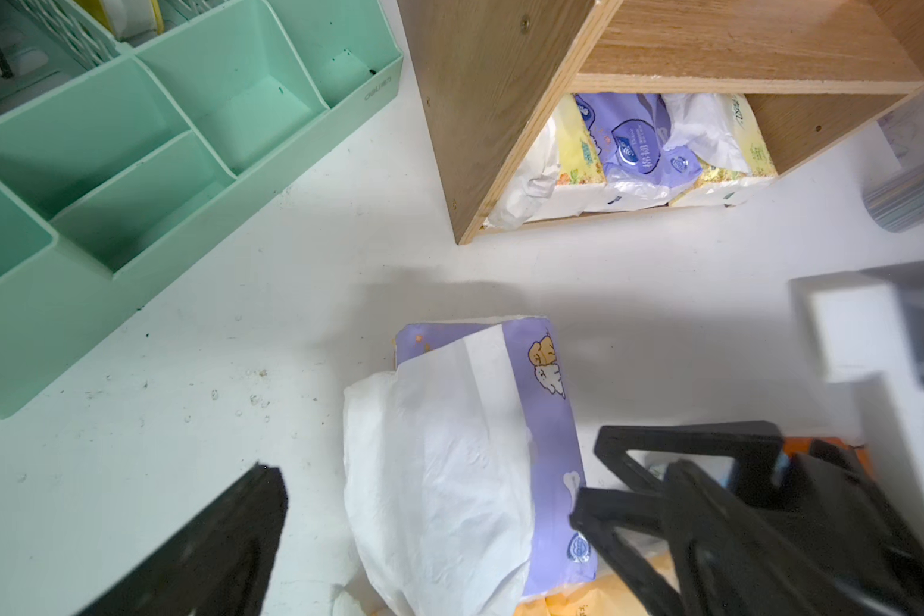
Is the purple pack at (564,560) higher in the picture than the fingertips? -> No.
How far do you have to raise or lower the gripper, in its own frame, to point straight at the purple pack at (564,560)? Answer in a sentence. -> Viewed through the wrist-mounted camera, the purple pack at (564,560) is displaced vertically from the gripper's boresight by 13.5 centimetres down.
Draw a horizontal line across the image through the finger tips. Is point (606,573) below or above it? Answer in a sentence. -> In the image, point (606,573) is below the finger tips.
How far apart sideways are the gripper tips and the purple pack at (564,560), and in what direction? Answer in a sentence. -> To be in line with the purple pack at (564,560), the fingertips should slide 4.5 centimetres right.
